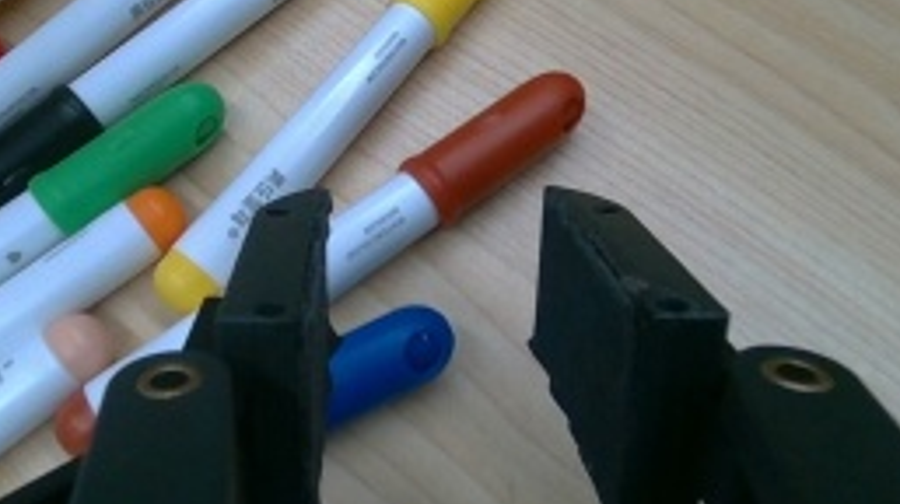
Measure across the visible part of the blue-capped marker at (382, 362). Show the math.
True size ≈ 1.5 cm
Edge pixels: (365, 327), (399, 396)
Size in pixels = sqrt((399 - 365)^2 + (396 - 327)^2) = 77 px
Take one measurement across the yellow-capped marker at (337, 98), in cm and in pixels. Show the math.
True size ≈ 1.3 cm
Edge pixels: (322, 85), (364, 123)
Size in pixels = sqrt((364 - 322)^2 + (123 - 85)^2) = 57 px
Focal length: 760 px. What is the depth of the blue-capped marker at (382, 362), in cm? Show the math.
Distance = focal length * true size / size in pixels = 760 * 1.5 / 77 = 14.8 cm
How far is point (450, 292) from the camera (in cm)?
17.0
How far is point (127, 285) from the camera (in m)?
0.173
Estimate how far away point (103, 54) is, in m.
0.193
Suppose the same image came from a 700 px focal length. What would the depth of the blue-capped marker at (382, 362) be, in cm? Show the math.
Distance = focal length * true size / size in pixels = 700 * 1.5 / 77 = 13.6 cm
